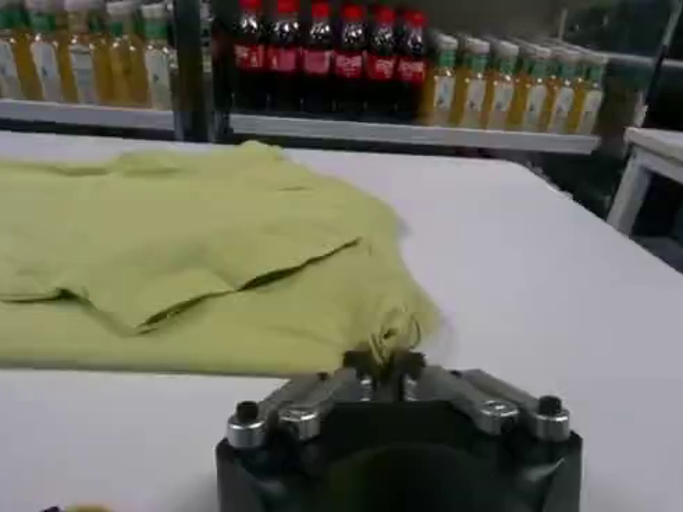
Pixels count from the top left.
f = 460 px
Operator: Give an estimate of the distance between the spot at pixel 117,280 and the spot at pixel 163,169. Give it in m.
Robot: ~0.210 meters
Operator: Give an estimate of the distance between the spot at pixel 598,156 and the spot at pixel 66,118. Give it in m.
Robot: ~1.235 meters
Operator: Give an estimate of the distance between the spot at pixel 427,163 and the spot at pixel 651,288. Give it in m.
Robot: ~0.304 meters
